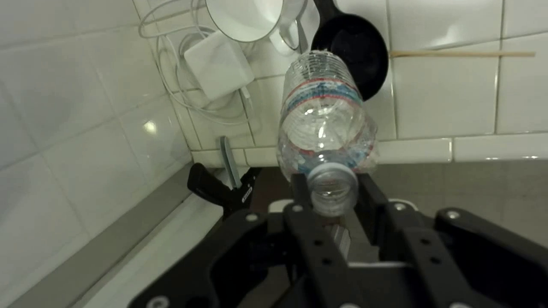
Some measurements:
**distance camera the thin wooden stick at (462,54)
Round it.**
35 cm

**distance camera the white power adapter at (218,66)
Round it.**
42 cm

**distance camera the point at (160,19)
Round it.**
46 cm

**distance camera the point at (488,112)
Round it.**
37 cm

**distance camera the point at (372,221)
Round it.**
14 cm

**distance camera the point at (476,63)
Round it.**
35 cm

